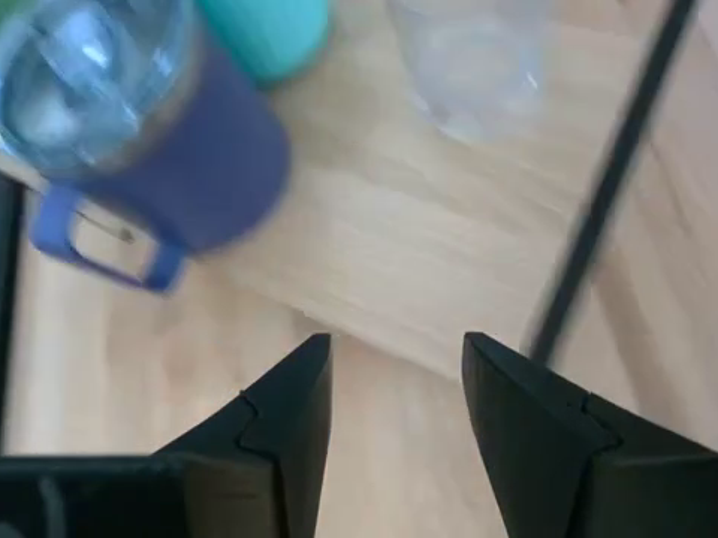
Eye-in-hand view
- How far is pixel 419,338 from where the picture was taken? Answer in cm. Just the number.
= 22.5
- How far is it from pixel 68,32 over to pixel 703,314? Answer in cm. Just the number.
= 39.7
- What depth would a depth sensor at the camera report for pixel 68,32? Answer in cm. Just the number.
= 20.1
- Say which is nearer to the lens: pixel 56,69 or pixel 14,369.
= pixel 56,69
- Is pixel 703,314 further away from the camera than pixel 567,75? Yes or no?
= Yes
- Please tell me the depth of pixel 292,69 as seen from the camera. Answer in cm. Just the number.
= 28.3
